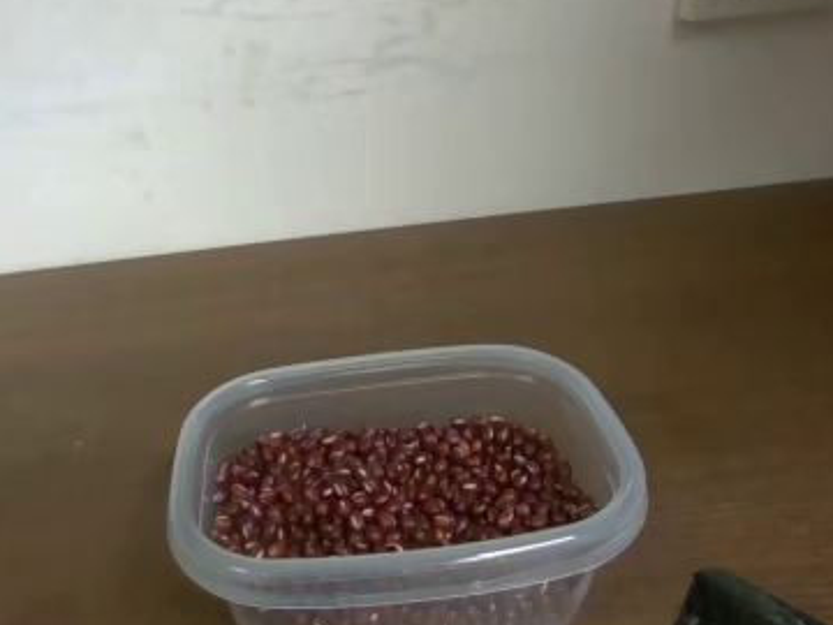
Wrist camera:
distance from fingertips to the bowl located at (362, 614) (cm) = 15.9
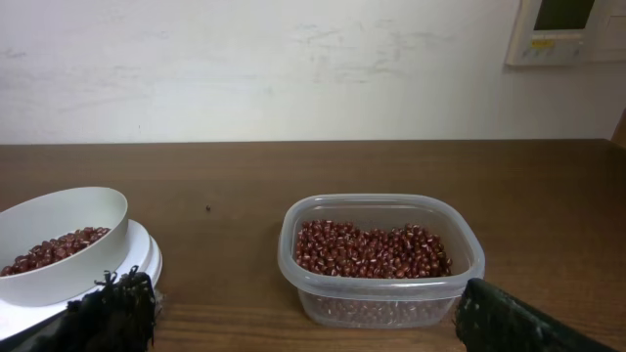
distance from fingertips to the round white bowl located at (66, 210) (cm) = 33.0
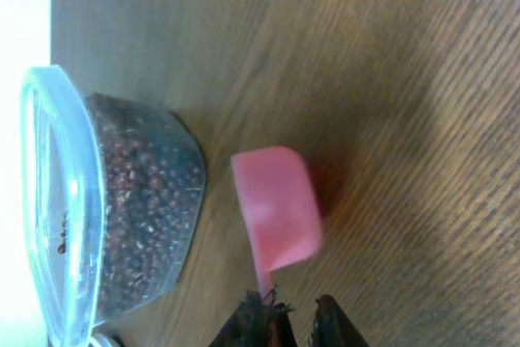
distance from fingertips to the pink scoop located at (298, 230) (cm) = 3.5
